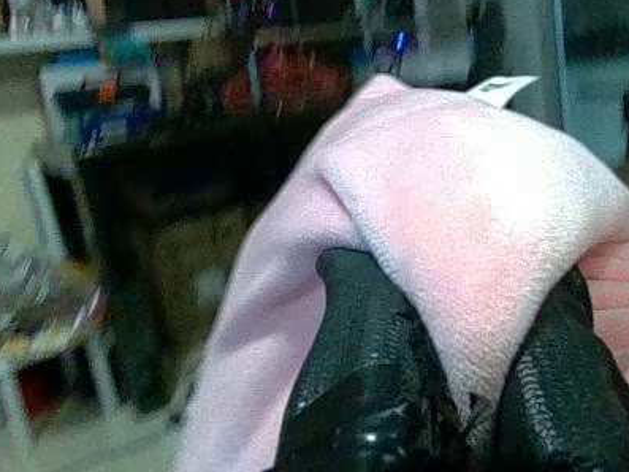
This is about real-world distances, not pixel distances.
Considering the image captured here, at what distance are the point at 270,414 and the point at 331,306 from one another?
0.06 m

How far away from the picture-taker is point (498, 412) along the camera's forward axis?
6.2cm

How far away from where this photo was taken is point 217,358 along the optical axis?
142 millimetres

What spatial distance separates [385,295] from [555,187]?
0.03 meters

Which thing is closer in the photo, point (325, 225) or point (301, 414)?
point (301, 414)

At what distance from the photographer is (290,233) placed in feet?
0.36

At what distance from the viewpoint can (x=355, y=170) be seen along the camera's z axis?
93mm

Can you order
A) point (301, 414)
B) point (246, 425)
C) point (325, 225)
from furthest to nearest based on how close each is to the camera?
point (246, 425), point (325, 225), point (301, 414)

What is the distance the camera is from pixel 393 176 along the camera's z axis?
0.09 m

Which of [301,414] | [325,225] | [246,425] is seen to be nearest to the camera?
[301,414]

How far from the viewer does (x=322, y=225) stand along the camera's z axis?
0.330 feet

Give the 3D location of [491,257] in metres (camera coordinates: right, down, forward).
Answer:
(0.019, 0.002, 0.068)

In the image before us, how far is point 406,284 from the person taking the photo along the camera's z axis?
0.07 meters

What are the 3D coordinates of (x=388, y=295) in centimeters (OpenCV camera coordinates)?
(0.8, 0.6, 7.0)

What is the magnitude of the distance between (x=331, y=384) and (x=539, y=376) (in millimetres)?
19

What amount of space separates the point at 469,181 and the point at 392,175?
0.01m

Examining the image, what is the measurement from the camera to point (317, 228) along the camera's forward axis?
102mm

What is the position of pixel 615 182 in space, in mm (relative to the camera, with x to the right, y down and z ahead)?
(43, -7, 86)

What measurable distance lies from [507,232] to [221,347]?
0.280ft

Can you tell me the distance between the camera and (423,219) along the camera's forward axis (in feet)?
0.25

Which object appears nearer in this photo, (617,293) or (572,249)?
(572,249)
